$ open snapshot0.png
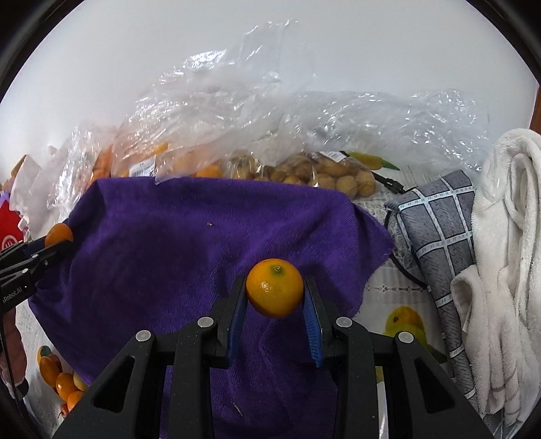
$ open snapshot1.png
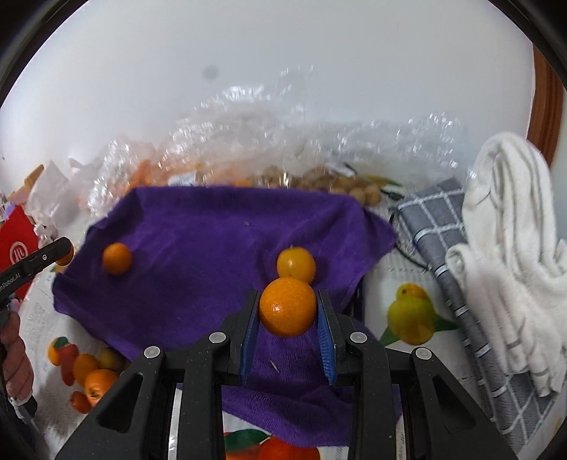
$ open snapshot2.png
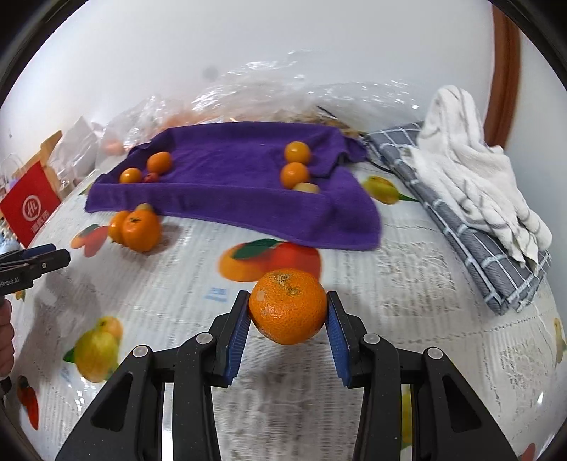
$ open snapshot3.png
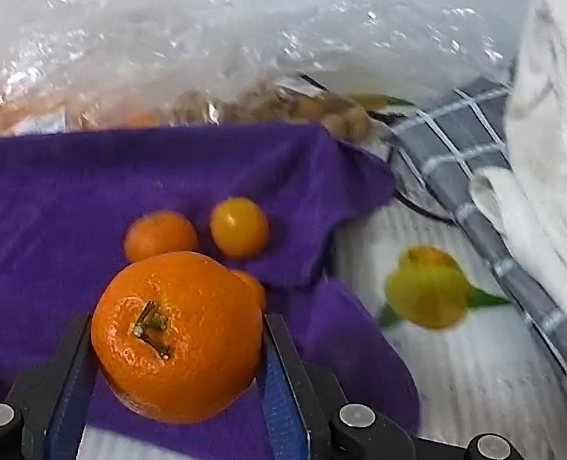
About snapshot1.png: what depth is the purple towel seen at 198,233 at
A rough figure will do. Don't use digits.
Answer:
Twenty-four centimetres.
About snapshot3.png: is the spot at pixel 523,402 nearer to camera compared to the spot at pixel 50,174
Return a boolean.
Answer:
True
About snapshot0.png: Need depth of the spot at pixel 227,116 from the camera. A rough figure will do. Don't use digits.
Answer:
Nineteen centimetres.
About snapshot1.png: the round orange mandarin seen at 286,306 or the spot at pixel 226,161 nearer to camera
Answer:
The round orange mandarin seen at 286,306.
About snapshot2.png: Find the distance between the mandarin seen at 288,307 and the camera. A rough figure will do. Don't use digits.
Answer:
Nine centimetres.
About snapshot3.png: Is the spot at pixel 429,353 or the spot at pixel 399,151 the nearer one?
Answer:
The spot at pixel 429,353.
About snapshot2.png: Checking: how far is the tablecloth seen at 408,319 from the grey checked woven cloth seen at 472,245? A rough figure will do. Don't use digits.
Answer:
Ten centimetres.
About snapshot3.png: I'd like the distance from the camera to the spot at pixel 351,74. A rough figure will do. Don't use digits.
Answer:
Thirty-six centimetres.
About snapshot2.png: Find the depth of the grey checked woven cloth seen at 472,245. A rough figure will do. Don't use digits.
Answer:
Fifteen centimetres.
